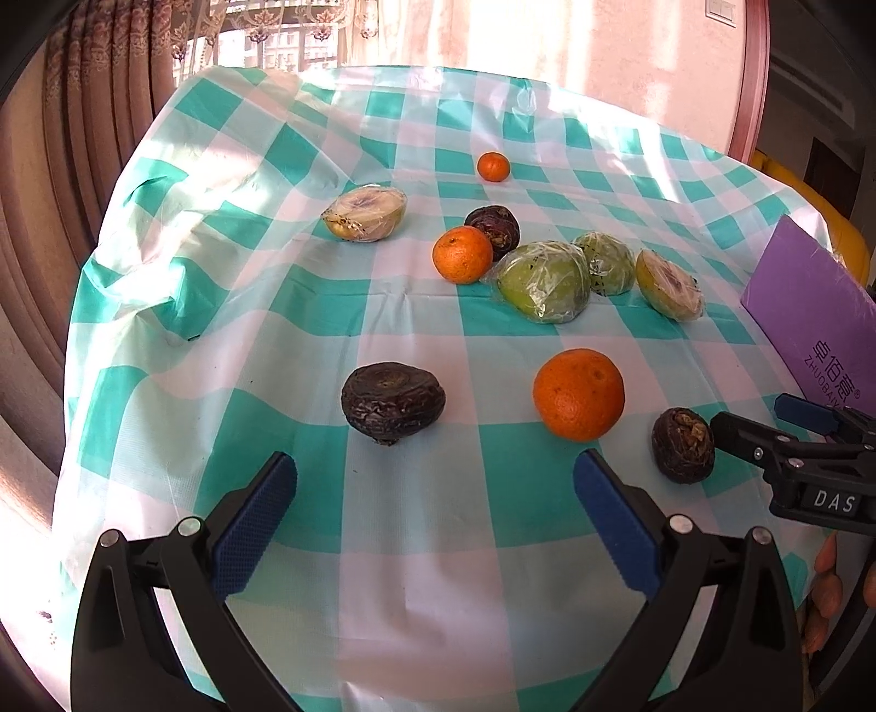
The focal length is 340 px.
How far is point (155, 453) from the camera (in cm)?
9.3
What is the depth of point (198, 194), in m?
0.221
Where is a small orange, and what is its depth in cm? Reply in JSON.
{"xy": [579, 398], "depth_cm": 12.2}
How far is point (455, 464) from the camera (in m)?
0.132
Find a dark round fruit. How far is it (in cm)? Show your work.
Position in the image: (390, 398)
Endpoints: (347, 420), (434, 376)
Span in pixels = √((434 − 347)² + (420 − 376)²) = 97 px
Actual span ≈ 3.8 cm
Distance = focal length × actual span ÷ span in pixels = 340 × 3.8 ÷ 97 = 13.3 cm
